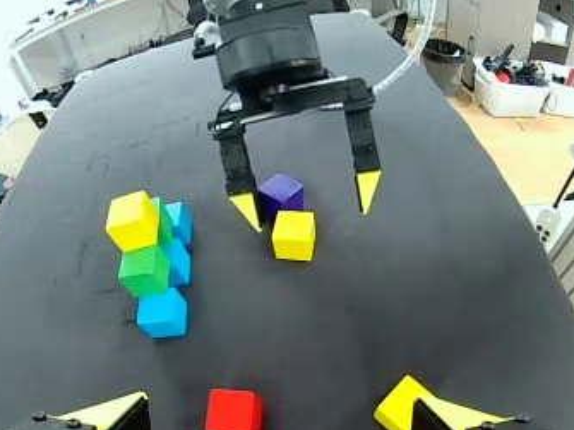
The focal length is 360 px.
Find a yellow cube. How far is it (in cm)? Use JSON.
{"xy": [293, 226], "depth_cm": 29.2}
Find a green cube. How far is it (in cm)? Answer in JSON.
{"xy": [146, 268], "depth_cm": 25.3}
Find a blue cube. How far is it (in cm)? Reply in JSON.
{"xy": [161, 312], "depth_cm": 26.6}
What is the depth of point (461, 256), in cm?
28.8
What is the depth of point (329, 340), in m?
0.27
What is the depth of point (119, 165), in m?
0.43
